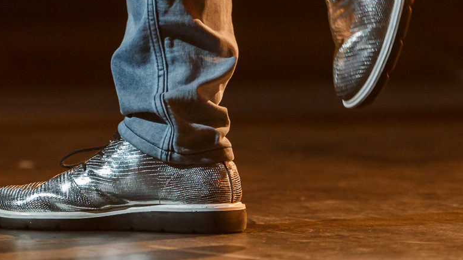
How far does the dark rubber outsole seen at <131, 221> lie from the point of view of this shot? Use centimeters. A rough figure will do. 132
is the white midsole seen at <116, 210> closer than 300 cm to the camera yes
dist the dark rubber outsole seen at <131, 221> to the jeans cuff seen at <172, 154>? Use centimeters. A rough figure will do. 9
